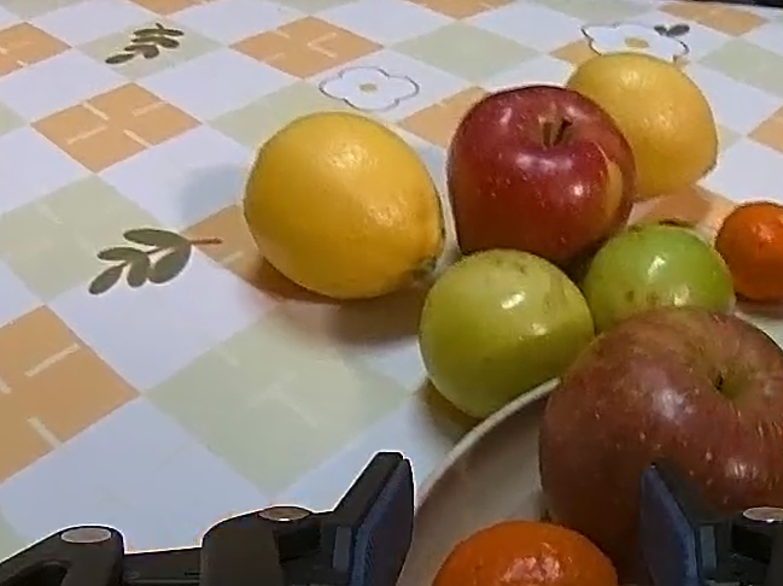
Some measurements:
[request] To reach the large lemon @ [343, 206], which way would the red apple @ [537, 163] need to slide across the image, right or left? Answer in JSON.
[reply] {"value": "left"}
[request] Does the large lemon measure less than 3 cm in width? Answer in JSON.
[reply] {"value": false}
